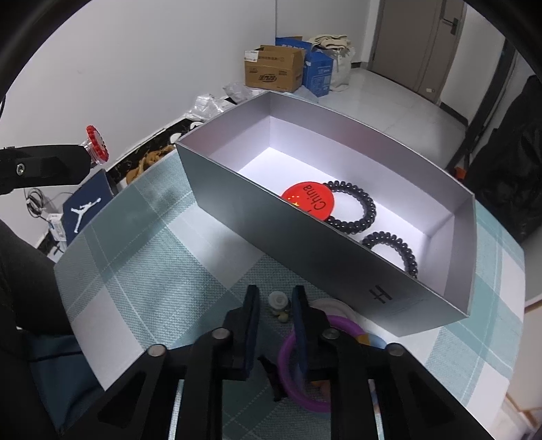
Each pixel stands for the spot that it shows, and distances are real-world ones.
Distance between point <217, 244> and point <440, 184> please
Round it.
7 inches

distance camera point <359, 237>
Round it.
6 inches

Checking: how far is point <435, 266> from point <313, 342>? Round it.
4 inches

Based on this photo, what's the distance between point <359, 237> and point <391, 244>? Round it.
1 inch

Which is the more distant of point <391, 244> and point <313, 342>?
point <391, 244>

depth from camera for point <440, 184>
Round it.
5 inches

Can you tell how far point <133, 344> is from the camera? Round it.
4 inches

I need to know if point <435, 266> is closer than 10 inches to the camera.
yes

